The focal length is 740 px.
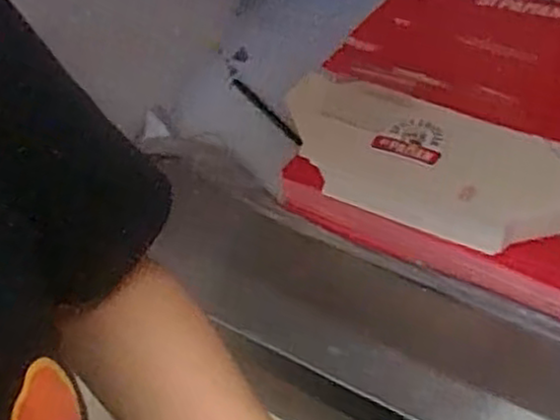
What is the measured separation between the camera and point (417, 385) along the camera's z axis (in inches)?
23.34

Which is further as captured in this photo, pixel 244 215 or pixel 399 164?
pixel 244 215

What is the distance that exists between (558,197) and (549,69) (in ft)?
0.55

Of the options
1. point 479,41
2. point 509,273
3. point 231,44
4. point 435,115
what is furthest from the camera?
point 231,44

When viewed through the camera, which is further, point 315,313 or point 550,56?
point 550,56

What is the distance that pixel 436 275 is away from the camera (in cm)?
64.8

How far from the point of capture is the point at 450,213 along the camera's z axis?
623 millimetres

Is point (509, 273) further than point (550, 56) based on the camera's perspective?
No

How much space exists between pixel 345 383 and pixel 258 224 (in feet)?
0.61

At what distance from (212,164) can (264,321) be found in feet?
0.64

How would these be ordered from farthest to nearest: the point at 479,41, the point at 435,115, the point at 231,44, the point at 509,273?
the point at 231,44 → the point at 479,41 → the point at 435,115 → the point at 509,273

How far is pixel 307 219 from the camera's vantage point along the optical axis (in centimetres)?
70.8

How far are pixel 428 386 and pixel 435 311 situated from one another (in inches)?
2.83

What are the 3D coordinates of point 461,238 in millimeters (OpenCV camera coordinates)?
(153, 24, 622)

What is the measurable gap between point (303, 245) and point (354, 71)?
0.636 feet

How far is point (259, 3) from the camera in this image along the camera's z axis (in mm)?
938

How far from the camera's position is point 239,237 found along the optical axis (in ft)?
2.34

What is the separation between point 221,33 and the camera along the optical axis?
920 mm

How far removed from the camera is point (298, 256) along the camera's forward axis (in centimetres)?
69.4

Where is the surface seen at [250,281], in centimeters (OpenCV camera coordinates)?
(-2.6, 6.5, 68.4)

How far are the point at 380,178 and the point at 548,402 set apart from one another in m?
0.23

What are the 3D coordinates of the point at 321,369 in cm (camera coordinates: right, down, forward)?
(3.4, 12.8, 60.7)

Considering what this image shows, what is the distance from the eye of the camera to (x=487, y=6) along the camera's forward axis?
2.628ft
